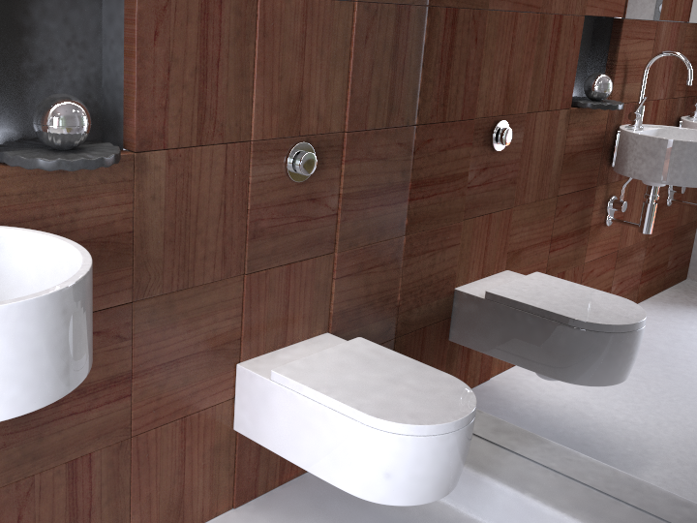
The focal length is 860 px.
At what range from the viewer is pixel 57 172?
61.9 inches

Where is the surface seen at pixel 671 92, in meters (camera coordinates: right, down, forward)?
(0.71, -0.37, 1.91)

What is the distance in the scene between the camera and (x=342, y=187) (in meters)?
2.19

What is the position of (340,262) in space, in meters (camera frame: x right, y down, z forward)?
(-0.02, 0.00, 2.27)

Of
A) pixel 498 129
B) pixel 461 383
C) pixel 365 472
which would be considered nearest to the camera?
pixel 365 472

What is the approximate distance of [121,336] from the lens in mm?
1787

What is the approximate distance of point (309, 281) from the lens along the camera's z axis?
86.6 inches

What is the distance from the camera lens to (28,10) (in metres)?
1.57

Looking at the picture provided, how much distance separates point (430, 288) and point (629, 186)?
0.65 metres

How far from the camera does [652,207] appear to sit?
78.1 inches

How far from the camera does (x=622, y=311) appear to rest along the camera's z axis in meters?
2.07

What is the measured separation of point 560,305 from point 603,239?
21cm

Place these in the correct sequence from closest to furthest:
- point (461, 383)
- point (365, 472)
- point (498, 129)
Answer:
point (365, 472) < point (461, 383) < point (498, 129)

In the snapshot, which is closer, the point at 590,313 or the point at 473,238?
the point at 590,313

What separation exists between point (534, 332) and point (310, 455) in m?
0.69

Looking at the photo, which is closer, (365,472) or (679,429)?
(365,472)

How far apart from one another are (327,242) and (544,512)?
85 centimetres

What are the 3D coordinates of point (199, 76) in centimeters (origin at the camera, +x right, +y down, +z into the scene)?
(-31, -38, 177)

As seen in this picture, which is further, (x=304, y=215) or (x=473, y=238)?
(x=473, y=238)

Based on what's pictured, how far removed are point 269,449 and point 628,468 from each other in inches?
34.6

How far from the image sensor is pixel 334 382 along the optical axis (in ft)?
6.45

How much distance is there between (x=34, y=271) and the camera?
1433 mm

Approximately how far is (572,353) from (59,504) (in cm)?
126
